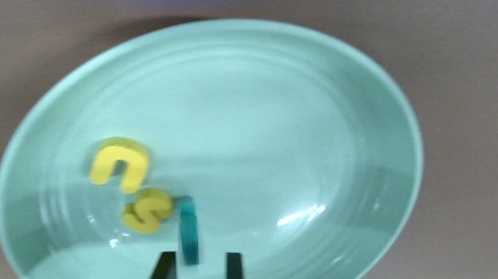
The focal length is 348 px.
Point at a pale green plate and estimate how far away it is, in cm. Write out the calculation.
Location: (296, 111)
Opposite edges: (3, 251), (409, 106)
Apparent size = sqrt((409 - 3)^2 + (251 - 106)^2) = 431 px
Real size ≈ 18.3 cm
Depth = focal length * real size / apparent size = 348 * 18.3 / 431 = 14.8 cm
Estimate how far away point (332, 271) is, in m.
0.218
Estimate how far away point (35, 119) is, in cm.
12.7
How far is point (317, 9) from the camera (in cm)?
14.8
